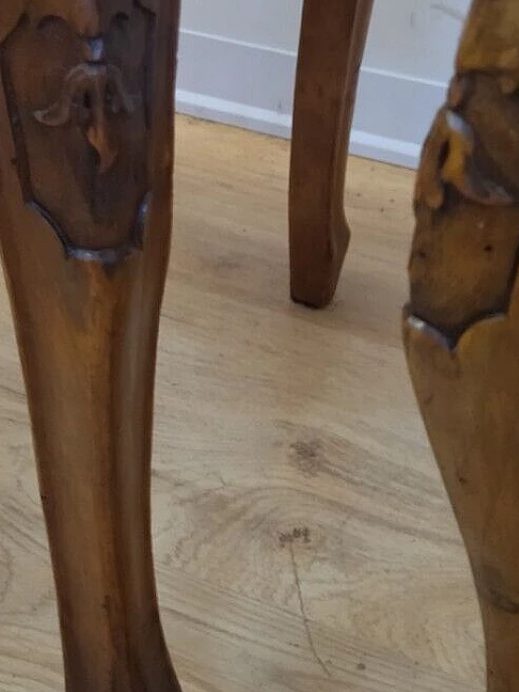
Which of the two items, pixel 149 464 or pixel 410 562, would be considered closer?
pixel 149 464

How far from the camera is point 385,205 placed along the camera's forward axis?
3.93 feet

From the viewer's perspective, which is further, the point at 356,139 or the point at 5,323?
the point at 356,139

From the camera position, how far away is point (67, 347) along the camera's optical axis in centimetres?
53

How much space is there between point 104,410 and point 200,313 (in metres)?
0.52

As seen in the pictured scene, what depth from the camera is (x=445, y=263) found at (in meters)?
0.41

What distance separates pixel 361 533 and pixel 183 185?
469mm

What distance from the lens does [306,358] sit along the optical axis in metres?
1.02

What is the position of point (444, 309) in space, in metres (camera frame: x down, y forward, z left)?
(-0.01, 0.42, -0.06)

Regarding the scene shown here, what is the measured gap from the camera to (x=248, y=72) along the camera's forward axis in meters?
1.28

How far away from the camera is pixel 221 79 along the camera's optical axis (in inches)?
51.0

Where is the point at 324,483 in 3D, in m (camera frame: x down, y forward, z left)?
(0.09, 0.91, -0.04)

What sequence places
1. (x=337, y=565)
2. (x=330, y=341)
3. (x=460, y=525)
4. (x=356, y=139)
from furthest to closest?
(x=356, y=139) → (x=330, y=341) → (x=337, y=565) → (x=460, y=525)

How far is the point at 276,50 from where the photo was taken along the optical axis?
4.10 feet

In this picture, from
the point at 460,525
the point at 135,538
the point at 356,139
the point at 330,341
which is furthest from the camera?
the point at 356,139

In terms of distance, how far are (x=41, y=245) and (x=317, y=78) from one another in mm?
481

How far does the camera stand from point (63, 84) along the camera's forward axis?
0.46 metres

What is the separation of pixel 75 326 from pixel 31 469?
16.2 inches

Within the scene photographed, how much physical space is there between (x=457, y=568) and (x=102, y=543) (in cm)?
33

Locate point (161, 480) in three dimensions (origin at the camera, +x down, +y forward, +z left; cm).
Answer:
(9, 91, 7)

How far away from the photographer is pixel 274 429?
0.95 m

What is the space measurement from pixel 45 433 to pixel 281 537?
12.9 inches

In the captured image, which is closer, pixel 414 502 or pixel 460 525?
pixel 460 525
